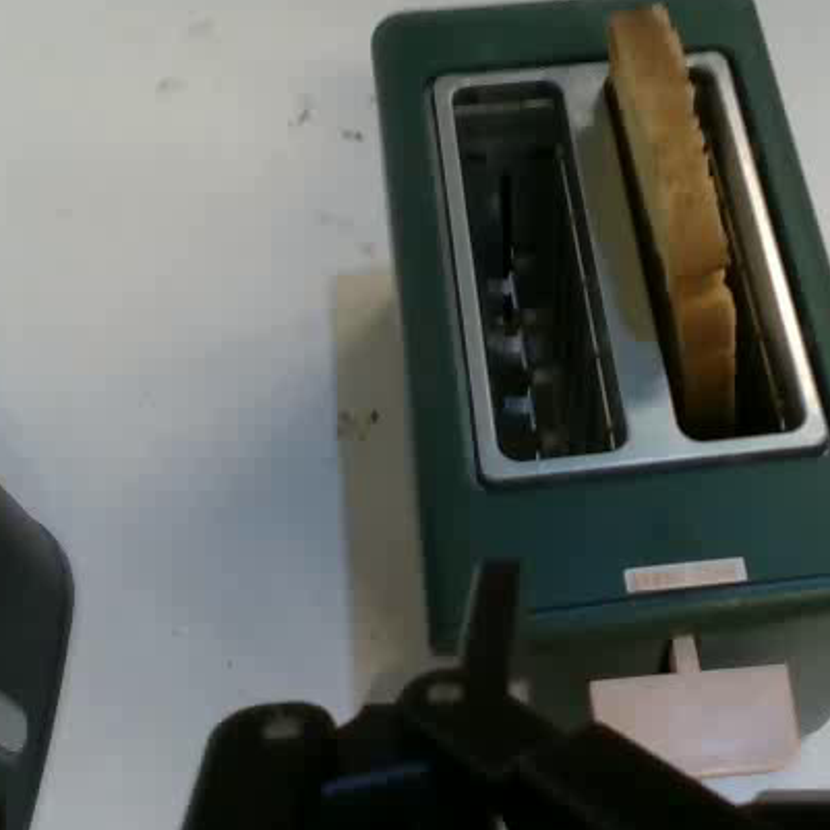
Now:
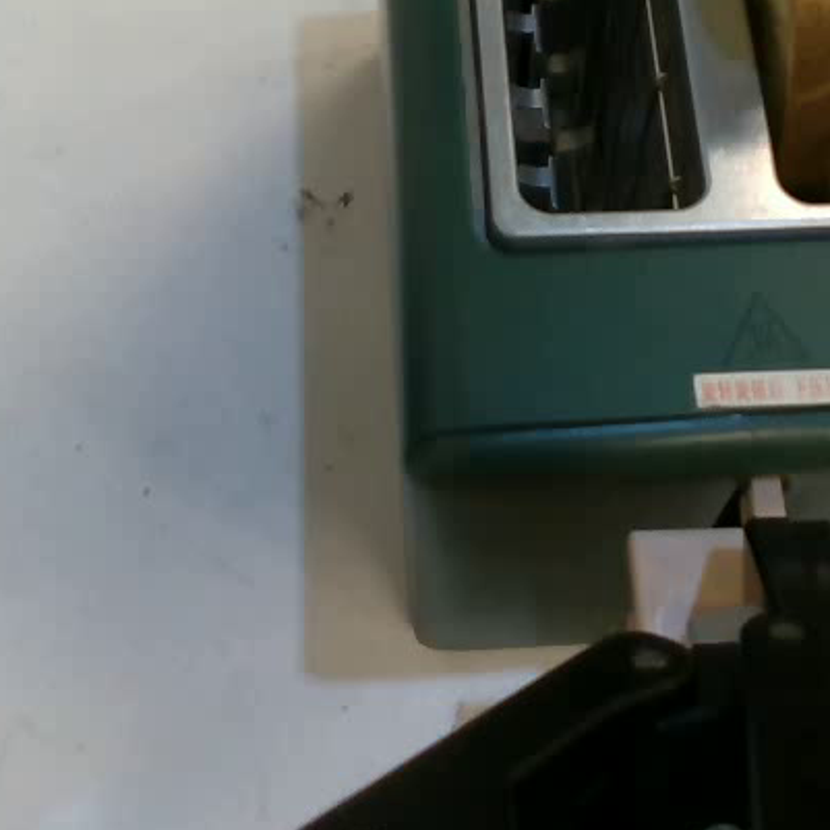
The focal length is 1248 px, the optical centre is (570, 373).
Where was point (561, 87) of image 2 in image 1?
[535, 335]
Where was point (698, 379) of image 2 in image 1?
[627, 573]
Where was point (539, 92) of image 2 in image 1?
[517, 339]
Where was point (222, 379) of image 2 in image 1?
[283, 572]
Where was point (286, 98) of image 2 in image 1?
[323, 339]
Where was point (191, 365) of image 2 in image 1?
[258, 562]
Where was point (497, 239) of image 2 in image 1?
[484, 480]
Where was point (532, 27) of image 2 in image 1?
[510, 290]
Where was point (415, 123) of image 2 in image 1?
[425, 402]
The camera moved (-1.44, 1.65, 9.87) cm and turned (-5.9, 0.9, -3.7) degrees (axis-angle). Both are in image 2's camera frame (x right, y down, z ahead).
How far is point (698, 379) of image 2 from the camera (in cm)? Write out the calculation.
In image 1: (627, 573)
Lens distortion: small
Corrected for the turn = (627, 573) rotated by (5.9, -0.9, 3.7) degrees = (598, 445)
Parallax in x = 598 - 698 = -100 px
Pixels from centre = 598 - 570 = 28 px
Depth = (focal length · move right - pixels from centre · move ahead) / parallax = (1248 · (-1.44) - 28 · 9.87) / (-100) = (-1797.12 - 276.36) / (-100) = -2073.48 / (-100) = 20.7 cm
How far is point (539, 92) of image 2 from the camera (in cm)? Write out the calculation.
In image 1: (517, 339)
Lens distortion: small
Corrected for the turn = (517, 339) rotated by (5.9, -0.9, 3.7) degrees = (503, 206)
Parallax in y = 206 - 92 = 114 px
Pixels from centre = 206 - 373 = -167 px
Depth = (focal length · move down - pixels from centre · move ahead) / parallax = (1248 · 1.65 - (-167) · 9.87) / 114 = (2059.2 - (-1648.29)) / 114 = 3707.49 / 114 = 32.5 cm
